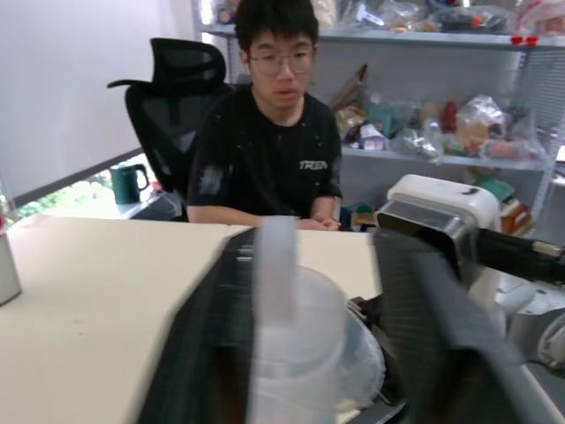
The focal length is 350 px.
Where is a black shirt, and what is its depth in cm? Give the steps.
Pixel: (256, 167)
Opposite edges: (197, 143), (340, 162)
Apparent size = sqrt((340 - 197)^2 + (162 - 143)^2) = 144 px
True size ≈ 40.4 cm
Depth = focal length * true size / apparent size = 350 * 40.4 / 144 = 98.2 cm
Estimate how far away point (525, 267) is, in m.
0.124
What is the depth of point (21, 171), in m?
0.857
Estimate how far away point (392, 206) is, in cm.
15.2
